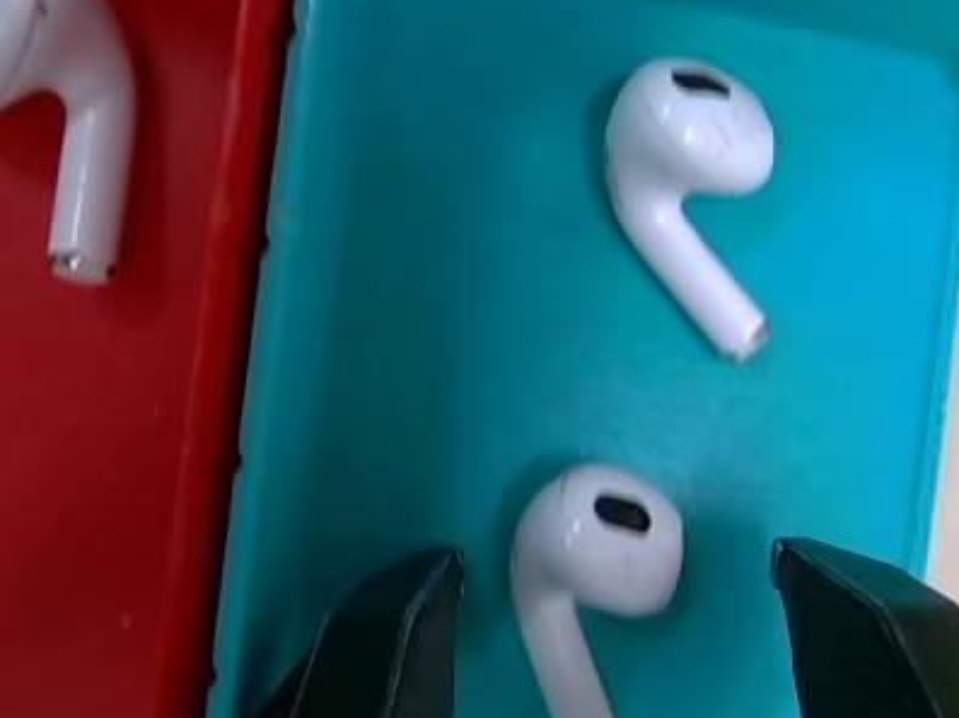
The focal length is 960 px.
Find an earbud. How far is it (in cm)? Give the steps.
Position in the image: (597, 537)
Endpoints: (544, 694), (627, 475)
Apparent size = sqrt((627 - 544)^2 + (694 - 475)^2) = 234 px
Real size ≈ 2.7 cm
Depth = focal length * real size / apparent size = 960 * 2.7 / 234 = 11.1 cm
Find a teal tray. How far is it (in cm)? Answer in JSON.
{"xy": [465, 334], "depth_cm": 11.6}
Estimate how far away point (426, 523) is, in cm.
11.5
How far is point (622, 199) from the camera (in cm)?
11.6
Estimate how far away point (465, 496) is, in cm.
11.6
